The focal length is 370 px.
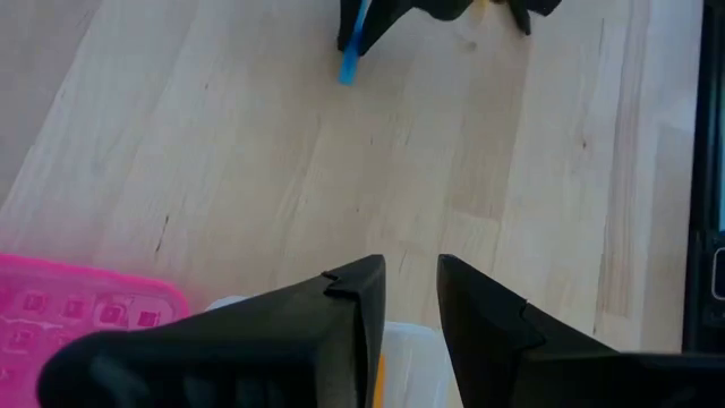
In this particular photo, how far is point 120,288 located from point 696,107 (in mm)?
495

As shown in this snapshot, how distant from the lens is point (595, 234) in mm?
293

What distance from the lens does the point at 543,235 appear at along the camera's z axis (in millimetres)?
278

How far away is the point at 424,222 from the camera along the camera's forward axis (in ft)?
0.82

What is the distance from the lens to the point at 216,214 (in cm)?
21.2

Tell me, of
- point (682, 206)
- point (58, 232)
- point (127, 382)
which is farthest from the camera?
point (682, 206)

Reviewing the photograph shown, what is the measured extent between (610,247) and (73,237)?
36.8 cm

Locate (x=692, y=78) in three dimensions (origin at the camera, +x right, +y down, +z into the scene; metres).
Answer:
(0.319, -0.126, 0.354)

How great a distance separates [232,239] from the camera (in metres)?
0.21

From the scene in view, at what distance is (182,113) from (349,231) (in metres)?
0.12

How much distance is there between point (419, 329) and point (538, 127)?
0.18 metres

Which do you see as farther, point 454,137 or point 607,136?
point 607,136

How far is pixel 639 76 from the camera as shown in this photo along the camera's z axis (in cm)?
33.3

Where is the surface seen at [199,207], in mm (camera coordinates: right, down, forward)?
(-95, 0, 210)

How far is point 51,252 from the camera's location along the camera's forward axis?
0.611 ft

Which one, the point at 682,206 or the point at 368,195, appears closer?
the point at 368,195

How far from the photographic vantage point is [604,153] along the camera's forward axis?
1.008 feet

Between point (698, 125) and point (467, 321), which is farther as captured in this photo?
point (698, 125)

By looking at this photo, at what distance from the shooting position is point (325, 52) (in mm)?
247

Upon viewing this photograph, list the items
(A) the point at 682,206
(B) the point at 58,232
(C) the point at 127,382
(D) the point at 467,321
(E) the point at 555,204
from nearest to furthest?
(C) the point at 127,382 → (D) the point at 467,321 → (B) the point at 58,232 → (E) the point at 555,204 → (A) the point at 682,206

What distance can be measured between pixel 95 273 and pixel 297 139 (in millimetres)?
131

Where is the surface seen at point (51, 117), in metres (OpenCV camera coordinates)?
(-0.169, -0.049, 0.195)

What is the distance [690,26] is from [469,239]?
0.34 metres
